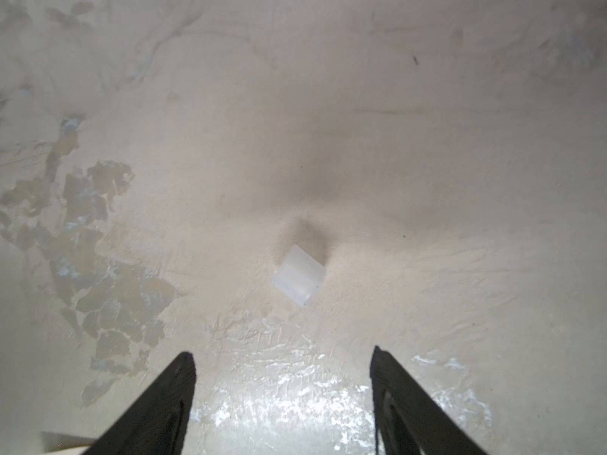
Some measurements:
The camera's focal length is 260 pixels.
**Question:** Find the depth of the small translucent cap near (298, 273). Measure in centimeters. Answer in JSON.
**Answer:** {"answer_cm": 16.3}

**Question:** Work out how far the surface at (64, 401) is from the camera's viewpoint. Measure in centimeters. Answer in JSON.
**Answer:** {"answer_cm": 18.5}

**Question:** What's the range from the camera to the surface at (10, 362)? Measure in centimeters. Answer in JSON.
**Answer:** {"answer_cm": 18.9}

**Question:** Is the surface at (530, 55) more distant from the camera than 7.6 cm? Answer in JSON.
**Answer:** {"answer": true}

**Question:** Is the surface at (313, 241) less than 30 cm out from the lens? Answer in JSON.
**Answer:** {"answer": true}

